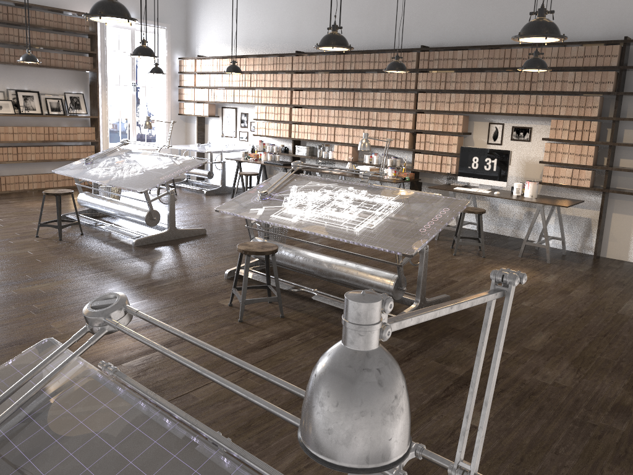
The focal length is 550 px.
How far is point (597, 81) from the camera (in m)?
6.103
